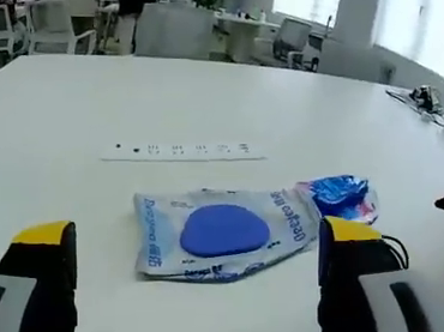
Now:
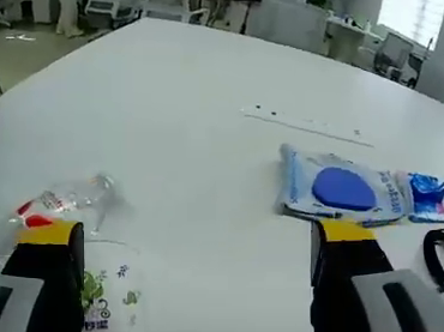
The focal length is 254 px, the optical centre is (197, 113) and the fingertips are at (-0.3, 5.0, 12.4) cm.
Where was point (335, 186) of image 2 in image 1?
[211, 230]
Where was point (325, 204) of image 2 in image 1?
[200, 256]
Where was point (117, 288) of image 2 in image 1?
out of view
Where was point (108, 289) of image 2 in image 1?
out of view
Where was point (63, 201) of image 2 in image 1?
out of view
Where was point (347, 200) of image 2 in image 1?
[229, 244]
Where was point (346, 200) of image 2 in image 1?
[227, 245]
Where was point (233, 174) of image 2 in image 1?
[85, 240]
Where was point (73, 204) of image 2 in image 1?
out of view
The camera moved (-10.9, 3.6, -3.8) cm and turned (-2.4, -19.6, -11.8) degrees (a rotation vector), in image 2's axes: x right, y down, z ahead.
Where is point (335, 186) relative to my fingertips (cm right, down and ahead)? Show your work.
In image 1: (211, 230)
Lens distortion: too large to triangulate
Depth by eye ≈ 30.2 cm
Right of the camera ≈ 18.9 cm
Down from the camera ≈ 10.1 cm
From the fingertips = (right, down, depth) − fingertips = (18.9, 10.1, 30.2) − (-0.3, 5.0, 12.4) = (19.2, 5.1, 17.8) cm
Between the fingers? no
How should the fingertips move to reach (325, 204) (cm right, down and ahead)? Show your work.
In image 1: (200, 256)
Lens distortion: too large to triangulate
Depth by eye ≈ 28.1 cm
Right of the camera ≈ 16.4 cm
Down from the camera ≈ 11.7 cm
From the fingertips = (right, down, depth) − fingertips = (16.4, 11.7, 28.1) − (-0.3, 5.0, 12.4) = (16.7, 6.7, 15.7) cm
Between the fingers? no
